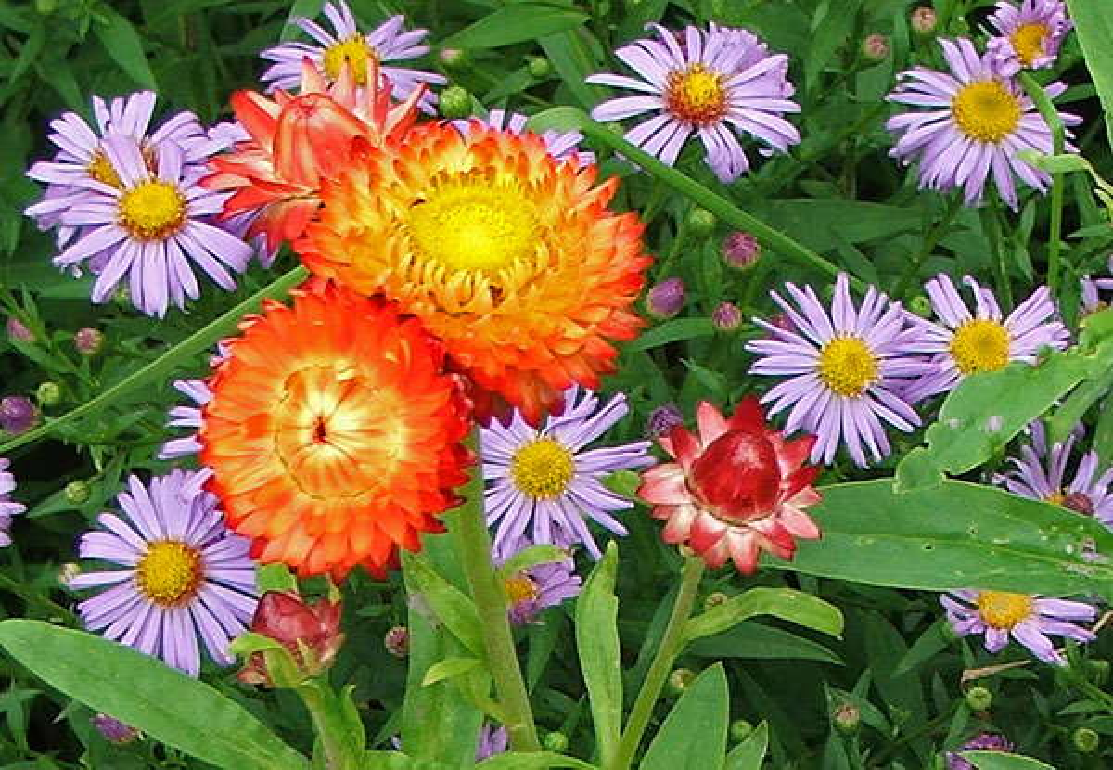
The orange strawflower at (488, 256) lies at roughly 0.38 m from the camera.
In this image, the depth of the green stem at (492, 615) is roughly 0.42 m.
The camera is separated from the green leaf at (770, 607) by 0.41 m.
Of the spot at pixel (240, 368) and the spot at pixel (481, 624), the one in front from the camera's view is the spot at pixel (240, 368).
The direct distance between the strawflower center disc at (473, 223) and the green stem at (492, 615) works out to 0.07 m.
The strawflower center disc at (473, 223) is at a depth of 0.38 m.
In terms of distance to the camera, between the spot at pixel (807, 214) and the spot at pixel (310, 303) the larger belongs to the spot at pixel (807, 214).
